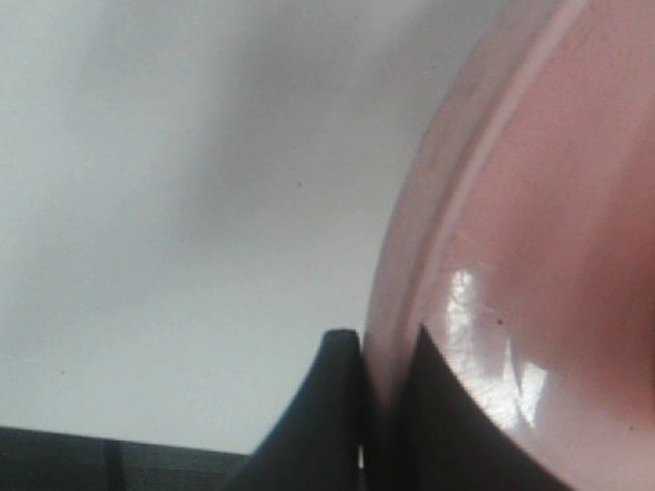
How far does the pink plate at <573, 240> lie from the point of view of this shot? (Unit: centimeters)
Approximately 13.8 centimeters
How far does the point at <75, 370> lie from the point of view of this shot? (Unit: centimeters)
Approximately 20.1 centimeters
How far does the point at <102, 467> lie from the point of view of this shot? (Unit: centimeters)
Approximately 102.4 centimeters
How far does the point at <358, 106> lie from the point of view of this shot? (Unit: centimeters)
Approximately 20.3 centimeters
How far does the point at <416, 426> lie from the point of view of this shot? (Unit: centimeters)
Approximately 8.5 centimeters
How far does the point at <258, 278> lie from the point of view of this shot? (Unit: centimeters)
Approximately 20.9 centimeters
